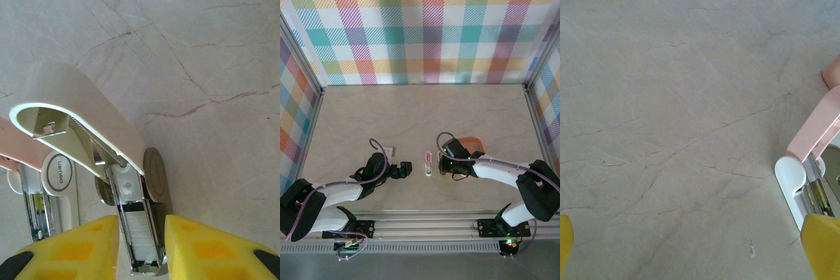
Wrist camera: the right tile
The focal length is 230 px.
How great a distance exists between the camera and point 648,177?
0.14m

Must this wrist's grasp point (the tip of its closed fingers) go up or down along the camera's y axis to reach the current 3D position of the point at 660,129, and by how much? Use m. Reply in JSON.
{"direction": "up", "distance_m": 0.042}

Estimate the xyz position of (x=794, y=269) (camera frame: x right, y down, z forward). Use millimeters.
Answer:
(65, 90, 162)

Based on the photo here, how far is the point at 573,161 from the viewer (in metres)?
0.12

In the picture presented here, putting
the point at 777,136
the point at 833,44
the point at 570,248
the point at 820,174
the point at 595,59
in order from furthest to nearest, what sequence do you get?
the point at 833,44 > the point at 777,136 > the point at 820,174 > the point at 595,59 > the point at 570,248

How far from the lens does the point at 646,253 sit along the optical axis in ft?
0.40

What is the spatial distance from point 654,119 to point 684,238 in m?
0.08

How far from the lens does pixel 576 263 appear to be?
10.6 cm

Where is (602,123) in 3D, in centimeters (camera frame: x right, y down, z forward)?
(-6.1, -1.0, 13.8)

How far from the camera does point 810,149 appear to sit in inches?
6.36

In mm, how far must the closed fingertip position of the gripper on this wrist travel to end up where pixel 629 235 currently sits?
47

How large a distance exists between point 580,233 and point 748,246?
104mm

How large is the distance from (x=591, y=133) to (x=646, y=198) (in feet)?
0.17

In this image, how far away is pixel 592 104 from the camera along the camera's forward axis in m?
0.14

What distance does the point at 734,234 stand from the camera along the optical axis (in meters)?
0.15

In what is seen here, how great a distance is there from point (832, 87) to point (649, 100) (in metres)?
0.23

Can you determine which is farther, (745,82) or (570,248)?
(745,82)

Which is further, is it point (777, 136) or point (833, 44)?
point (833, 44)

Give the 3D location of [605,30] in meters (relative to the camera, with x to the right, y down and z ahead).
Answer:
(-0.071, -0.082, 0.166)

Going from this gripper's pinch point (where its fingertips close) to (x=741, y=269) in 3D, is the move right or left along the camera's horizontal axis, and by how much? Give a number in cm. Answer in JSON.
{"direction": "right", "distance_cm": 3.1}

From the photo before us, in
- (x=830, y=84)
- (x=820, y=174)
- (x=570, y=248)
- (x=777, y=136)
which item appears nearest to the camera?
(x=570, y=248)

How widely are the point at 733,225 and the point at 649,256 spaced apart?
0.06 meters

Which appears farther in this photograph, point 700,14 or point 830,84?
point 830,84

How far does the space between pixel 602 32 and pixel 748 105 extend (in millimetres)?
131

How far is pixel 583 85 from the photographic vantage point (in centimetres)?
14.2

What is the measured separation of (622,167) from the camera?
0.13m

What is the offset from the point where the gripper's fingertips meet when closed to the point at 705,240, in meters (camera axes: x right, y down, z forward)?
(0.009, 0.026, 0.048)
